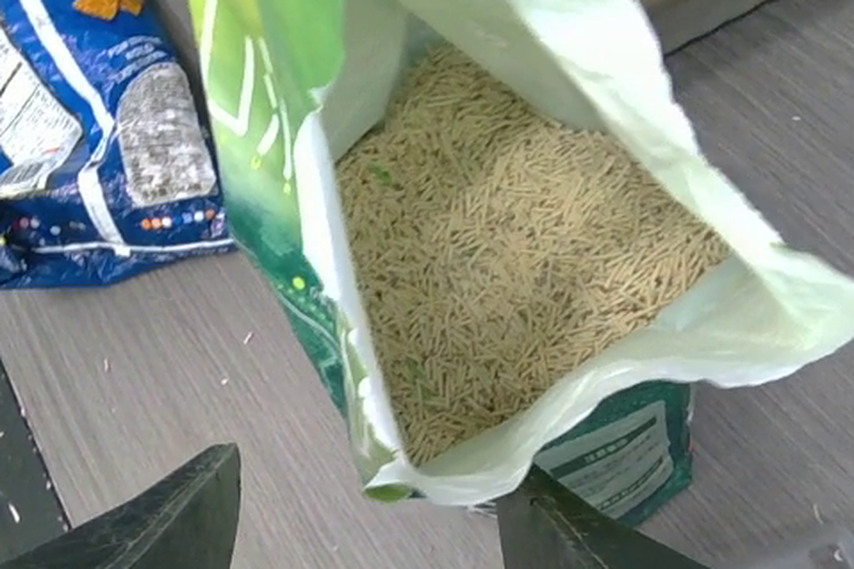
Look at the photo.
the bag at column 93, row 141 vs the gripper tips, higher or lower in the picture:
higher
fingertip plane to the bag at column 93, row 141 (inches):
12.6
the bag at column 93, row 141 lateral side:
left
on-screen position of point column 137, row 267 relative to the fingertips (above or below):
above
